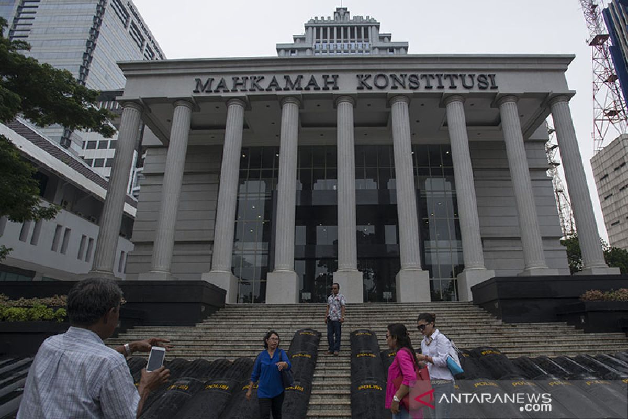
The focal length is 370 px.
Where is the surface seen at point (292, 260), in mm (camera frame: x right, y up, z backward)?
(-1263, -2967, -21609)

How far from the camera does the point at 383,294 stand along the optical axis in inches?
1053

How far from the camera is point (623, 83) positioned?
176 ft

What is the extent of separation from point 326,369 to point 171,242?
48.8ft

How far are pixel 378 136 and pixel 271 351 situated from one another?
25.8 meters

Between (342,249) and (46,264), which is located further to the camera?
(46,264)

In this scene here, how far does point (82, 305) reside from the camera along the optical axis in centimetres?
254

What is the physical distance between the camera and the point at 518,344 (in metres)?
12.5

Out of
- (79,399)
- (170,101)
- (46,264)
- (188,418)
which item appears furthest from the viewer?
(46,264)

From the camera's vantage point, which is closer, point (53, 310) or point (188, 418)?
point (188, 418)

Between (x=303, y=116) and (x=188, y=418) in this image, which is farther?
(x=303, y=116)

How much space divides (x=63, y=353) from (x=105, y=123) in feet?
72.7

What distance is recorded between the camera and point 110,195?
2227 cm

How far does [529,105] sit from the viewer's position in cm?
2605

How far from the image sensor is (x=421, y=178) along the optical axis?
99.0 ft

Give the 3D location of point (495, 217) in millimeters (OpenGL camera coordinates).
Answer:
(14121, -632, -28938)

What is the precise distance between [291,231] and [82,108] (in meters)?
12.1

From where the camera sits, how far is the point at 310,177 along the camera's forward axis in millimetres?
30609

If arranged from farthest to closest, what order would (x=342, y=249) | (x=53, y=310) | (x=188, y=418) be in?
(x=342, y=249) → (x=53, y=310) → (x=188, y=418)

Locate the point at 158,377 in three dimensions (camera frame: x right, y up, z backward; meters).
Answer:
(-1.13, -1.22, -2.70)

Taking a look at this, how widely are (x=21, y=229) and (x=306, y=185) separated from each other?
23.9m

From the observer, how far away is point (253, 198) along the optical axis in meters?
30.3

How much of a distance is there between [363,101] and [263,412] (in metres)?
22.8
